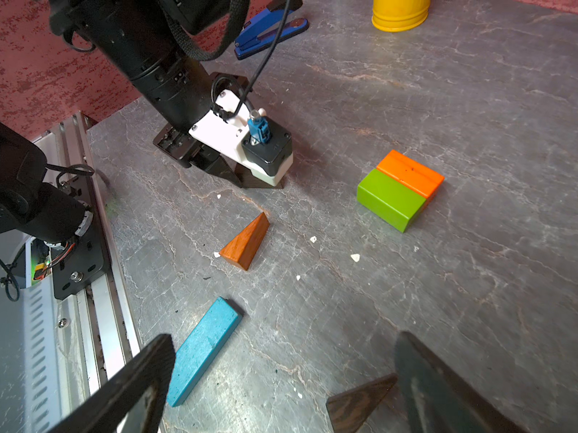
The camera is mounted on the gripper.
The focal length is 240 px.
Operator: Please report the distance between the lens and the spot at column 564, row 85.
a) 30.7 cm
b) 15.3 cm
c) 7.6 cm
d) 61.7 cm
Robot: a) 30.7 cm
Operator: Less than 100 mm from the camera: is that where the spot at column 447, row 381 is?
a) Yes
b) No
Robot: a) Yes
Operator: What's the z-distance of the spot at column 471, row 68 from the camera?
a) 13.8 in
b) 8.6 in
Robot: a) 13.8 in
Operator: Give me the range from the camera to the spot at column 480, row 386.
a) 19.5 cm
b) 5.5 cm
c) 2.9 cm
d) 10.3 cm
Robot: a) 19.5 cm
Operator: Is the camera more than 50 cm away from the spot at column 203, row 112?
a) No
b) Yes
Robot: a) No
